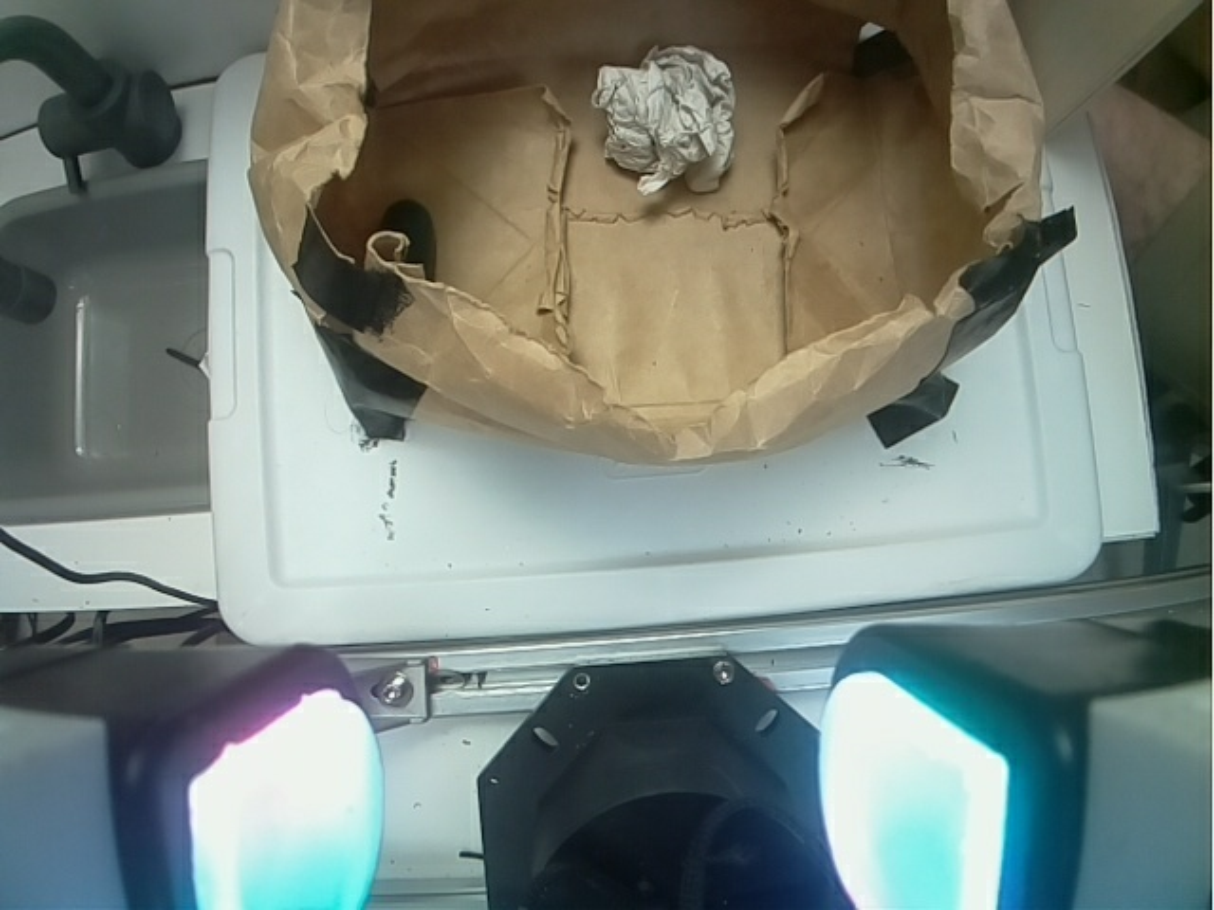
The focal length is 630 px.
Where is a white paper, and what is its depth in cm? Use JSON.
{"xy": [666, 112], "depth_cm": 26.0}
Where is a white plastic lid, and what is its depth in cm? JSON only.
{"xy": [628, 520], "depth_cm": 28.6}
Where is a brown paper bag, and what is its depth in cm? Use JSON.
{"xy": [664, 406], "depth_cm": 28.4}
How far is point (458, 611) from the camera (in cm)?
28.5
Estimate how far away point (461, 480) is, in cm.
28.9
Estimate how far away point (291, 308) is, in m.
0.30
